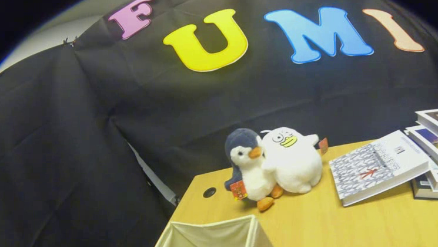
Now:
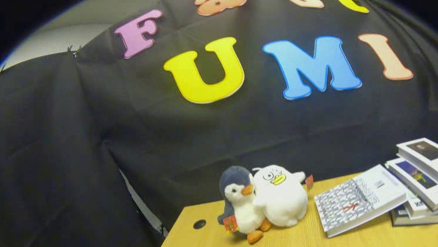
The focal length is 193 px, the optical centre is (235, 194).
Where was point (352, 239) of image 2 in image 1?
[370, 209]
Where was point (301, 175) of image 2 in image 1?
[314, 138]
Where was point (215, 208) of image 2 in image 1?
[225, 175]
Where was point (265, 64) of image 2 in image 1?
[269, 31]
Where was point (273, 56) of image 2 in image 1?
[276, 23]
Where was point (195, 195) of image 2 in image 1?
[205, 163]
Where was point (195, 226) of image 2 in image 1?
[205, 194]
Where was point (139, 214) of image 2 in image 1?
[151, 187]
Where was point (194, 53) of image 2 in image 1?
[193, 26]
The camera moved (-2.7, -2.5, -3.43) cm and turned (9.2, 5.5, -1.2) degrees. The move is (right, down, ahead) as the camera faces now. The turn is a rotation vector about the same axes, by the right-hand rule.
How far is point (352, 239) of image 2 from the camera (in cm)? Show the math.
Same point in image 1: (370, 209)
Lens distortion: too large to triangulate
Depth ≈ 41.1 cm
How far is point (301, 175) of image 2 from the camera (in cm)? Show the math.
Same point in image 1: (314, 138)
Lens distortion: too large to triangulate
Depth ≈ 56.1 cm
